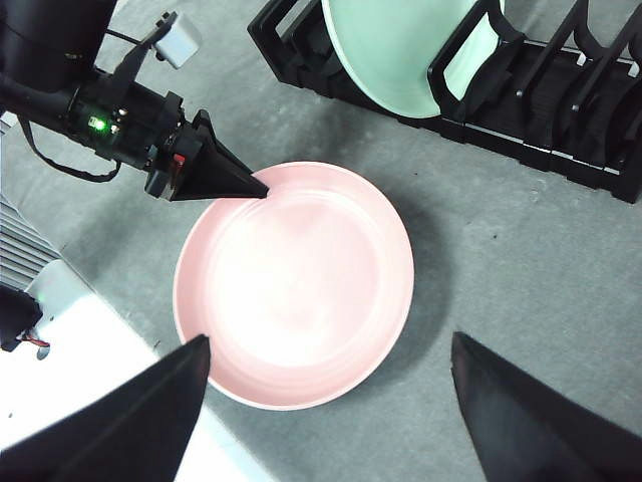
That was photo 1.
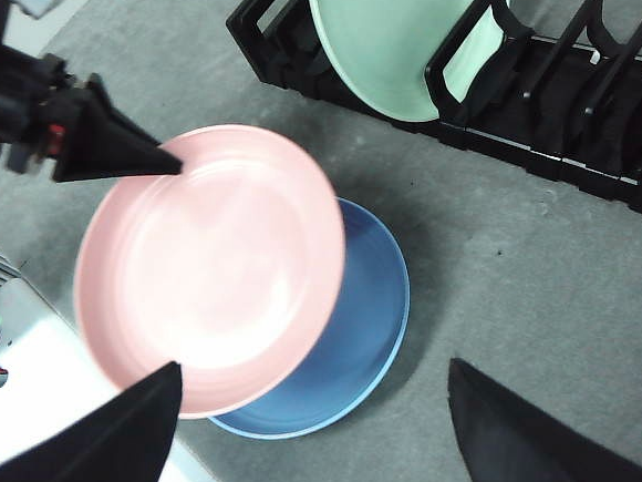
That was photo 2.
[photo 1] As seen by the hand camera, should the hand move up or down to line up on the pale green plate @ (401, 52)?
up
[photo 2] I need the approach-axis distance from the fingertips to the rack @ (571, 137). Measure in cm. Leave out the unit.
26.0
